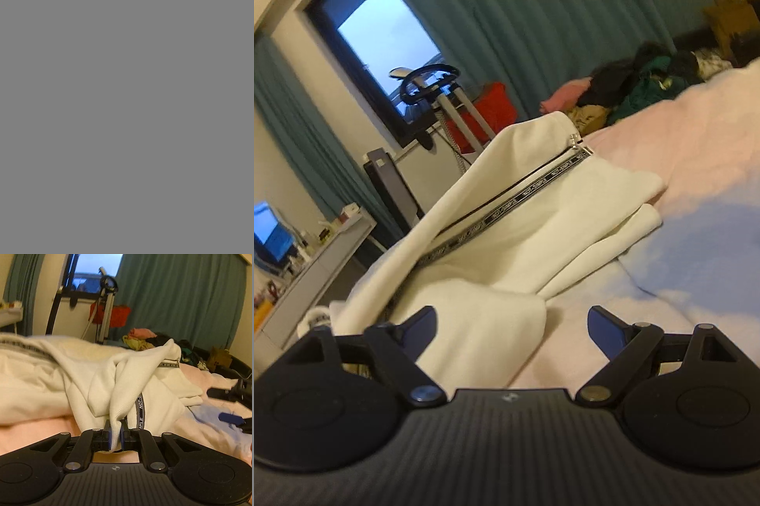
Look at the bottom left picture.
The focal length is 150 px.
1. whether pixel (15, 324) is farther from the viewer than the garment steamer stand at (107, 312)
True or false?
true
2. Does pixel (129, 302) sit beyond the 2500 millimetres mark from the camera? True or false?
false
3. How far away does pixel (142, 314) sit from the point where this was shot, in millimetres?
1524 millimetres
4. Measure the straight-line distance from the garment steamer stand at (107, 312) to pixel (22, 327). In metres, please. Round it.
1.22 metres
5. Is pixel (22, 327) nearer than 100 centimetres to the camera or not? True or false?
false
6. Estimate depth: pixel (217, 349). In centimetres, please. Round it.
145 centimetres
